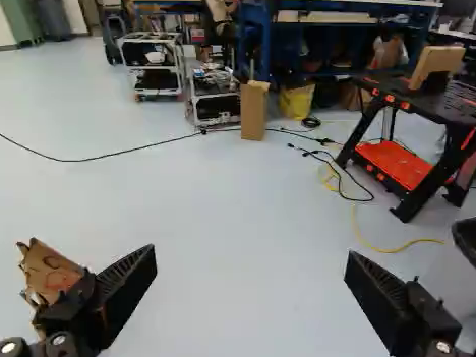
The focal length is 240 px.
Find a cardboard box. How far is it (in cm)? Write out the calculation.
Location: (253, 93)
Edge pixels: (255, 81), (255, 139)
Size in the image = 139 − 81 = 58 px
Real size ≈ 48.6 cm
Distance = focal length × real size ÷ size in the image = 240 × 48.6 ÷ 58 = 201.1 cm
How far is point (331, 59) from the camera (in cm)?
252.2
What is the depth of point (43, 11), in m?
5.491
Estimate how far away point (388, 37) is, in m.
2.391
